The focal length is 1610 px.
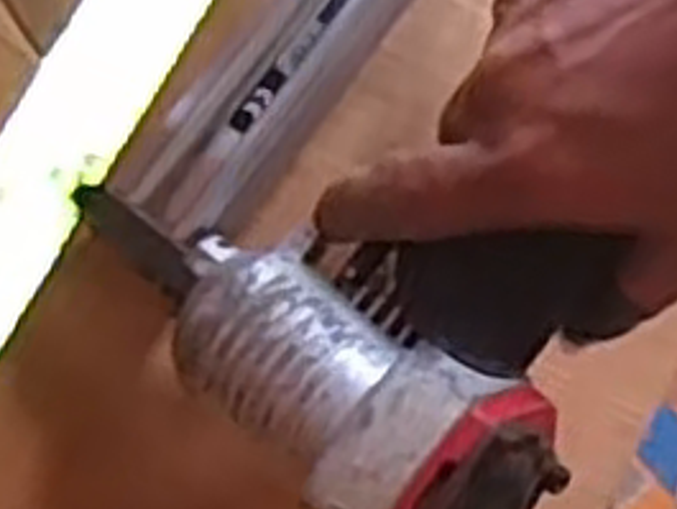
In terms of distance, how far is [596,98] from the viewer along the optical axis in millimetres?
383

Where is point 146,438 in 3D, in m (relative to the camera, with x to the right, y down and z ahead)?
(-0.059, 0.057, 0.506)

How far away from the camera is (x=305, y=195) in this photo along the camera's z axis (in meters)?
0.52

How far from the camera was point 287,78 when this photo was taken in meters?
0.48

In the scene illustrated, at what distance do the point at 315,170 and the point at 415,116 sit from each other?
38mm

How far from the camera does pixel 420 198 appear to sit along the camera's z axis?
417mm

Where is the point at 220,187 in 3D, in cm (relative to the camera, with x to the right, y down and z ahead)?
(-3.4, -2.0, 47.5)

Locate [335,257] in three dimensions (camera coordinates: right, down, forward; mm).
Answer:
(-1, 1, 456)

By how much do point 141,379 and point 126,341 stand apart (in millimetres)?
13

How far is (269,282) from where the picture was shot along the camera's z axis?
0.44 meters

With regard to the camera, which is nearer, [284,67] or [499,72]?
[499,72]

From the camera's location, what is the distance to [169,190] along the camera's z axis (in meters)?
0.48

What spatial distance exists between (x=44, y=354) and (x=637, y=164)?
0.692 ft

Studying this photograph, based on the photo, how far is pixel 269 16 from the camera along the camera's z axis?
49.3 cm

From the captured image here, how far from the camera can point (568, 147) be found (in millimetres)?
389

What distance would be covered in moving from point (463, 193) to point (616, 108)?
0.05 meters

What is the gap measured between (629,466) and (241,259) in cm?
14.1

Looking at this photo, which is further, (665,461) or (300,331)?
(665,461)

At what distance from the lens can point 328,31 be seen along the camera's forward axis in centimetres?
47.5

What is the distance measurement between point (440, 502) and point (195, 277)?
103mm
